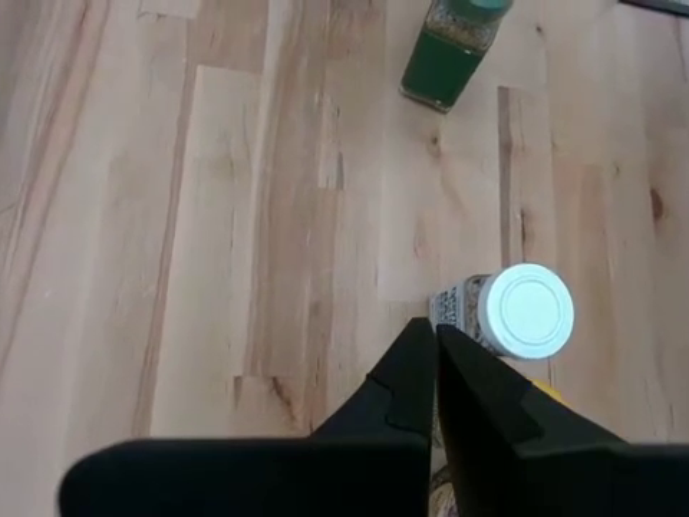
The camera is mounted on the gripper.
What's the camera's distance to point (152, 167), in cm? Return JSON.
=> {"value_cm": 31.5}
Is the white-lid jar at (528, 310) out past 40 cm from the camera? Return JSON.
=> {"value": false}
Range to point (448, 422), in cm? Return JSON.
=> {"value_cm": 8.6}
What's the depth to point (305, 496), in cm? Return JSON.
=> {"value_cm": 3.6}
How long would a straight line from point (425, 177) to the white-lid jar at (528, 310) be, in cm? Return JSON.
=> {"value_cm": 15.3}
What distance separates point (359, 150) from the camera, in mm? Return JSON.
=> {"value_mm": 333}
